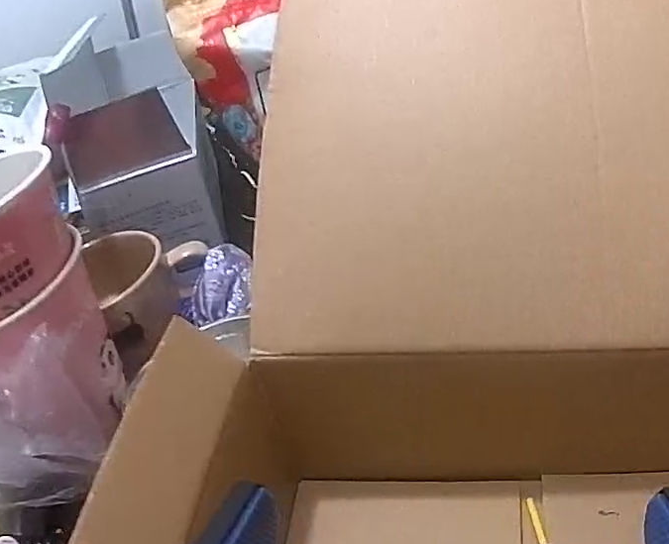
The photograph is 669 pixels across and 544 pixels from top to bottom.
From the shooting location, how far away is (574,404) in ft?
0.754

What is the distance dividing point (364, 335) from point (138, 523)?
112mm

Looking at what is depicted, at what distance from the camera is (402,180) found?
243 mm

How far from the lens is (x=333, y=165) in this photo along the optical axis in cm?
25.2

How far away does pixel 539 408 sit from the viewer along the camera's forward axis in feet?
0.771

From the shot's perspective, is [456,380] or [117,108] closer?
[456,380]

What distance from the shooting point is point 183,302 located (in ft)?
1.201

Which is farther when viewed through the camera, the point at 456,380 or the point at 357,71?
the point at 357,71

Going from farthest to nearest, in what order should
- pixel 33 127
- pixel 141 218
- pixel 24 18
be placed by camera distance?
1. pixel 24 18
2. pixel 33 127
3. pixel 141 218

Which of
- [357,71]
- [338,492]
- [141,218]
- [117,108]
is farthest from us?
[141,218]

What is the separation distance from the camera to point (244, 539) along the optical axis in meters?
0.099

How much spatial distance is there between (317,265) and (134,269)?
0.175 m

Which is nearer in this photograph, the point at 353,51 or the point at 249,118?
the point at 353,51

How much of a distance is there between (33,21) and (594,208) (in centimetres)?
73.8

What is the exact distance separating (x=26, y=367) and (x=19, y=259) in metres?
0.043

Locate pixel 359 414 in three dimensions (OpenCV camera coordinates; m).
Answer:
(0.010, 0.060, 0.253)

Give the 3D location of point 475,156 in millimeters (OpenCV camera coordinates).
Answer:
(55, -47, 238)

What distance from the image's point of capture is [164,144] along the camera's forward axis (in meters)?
0.386

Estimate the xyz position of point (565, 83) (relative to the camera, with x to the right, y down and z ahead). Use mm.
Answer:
(93, -81, 234)

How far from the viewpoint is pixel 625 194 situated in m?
0.219

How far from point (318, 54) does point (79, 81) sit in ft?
0.586

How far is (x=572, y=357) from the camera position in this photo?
216mm

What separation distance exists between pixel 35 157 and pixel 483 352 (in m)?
0.217
